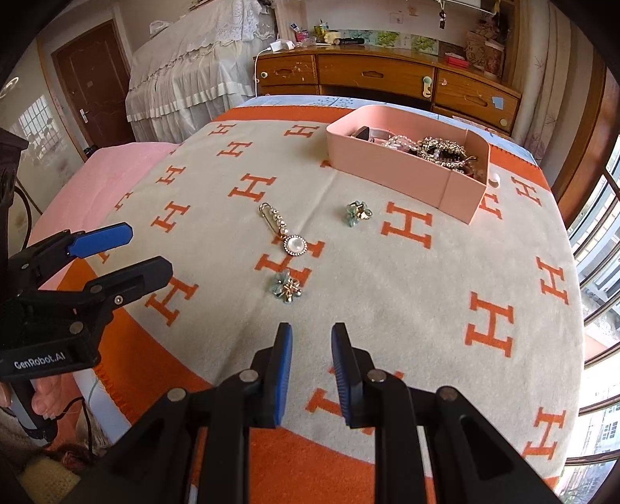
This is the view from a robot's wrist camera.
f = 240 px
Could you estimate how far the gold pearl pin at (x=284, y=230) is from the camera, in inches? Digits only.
8.2
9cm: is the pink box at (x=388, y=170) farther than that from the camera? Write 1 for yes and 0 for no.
1
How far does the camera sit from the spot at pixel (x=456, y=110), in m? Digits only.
0.670
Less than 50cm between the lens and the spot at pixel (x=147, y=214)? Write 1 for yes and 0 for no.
1
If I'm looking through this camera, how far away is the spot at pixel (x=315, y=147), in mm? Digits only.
301
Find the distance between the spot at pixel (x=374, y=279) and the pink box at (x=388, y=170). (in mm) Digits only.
116
